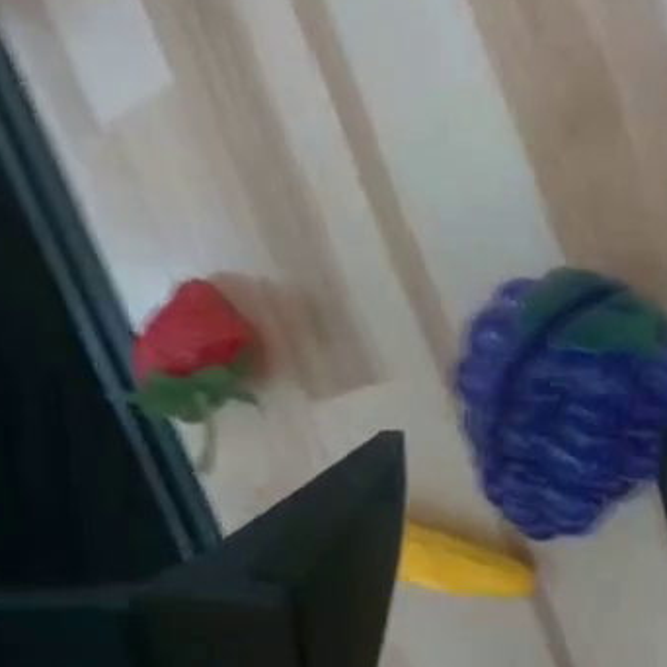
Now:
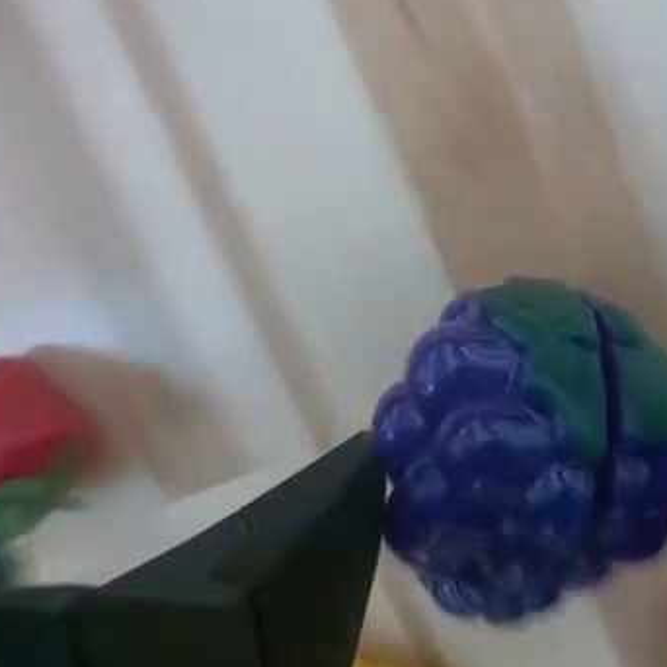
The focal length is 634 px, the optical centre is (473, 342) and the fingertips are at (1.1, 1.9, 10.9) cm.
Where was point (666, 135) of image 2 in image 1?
out of view
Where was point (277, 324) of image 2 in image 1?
[410, 262]
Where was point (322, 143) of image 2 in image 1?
[458, 119]
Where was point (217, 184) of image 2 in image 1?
[372, 149]
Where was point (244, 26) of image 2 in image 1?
[403, 24]
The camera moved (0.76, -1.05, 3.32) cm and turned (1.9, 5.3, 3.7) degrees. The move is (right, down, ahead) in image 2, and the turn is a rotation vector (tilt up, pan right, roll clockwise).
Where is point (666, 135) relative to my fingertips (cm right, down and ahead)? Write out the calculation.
Match in image 1: out of view, so can't triangulate
Estimated depth ≈ 10.8 cm
Right of the camera = (x − centre x) × depth / focal length = (666 − 473) × 10.8 / 634 = 3.3 cm
Down from the camera = (y − centre y) × depth / focal length = (135 − 342) × 10.8 / 634 = -3.5 cm
Offset = (right, down, depth) − fingertips = (3.3, -3.5, 10.8) − (1.1, 1.9, 10.9) = (2.2, -5.4, -0.1) cm
Would the fingertips close on that exact spot? no
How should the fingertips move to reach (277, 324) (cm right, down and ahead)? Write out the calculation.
Match in image 1: (410, 262)
Lens distortion: small
Without the rotation = (410, 262) rotated by (-1.9, -5.3, -3.7) degrees = (346, 288)
Disparity in x = 346 − 277 = 69 px
Pixels from centre = 346 − 473 = -127 px
Depth = (focal length × move right − pixels from centre × move ahead) / disparity = (634 × 0.76 − (-127) × 3.32) / 69 = (481.84 − (-421.64)) / 69 = 903.48 / 69 = 13.1 cm
Right of the camera = (x − centre x) × depth / focal length = (277 − 473) × 13.1 / 634 = -4.0 cm
Down from the camera = (y − centre y) × depth / focal length = (324 − 342) × 13.1 / 634 = -0.4 cm
Offset = (right, down, depth) − fingertips = (-4.0, -0.4, 13.1) − (1.1, 1.9, 10.9) = (-5.1, -2.3, 2.2) cm
Would the fingertips close on that exact spot? no
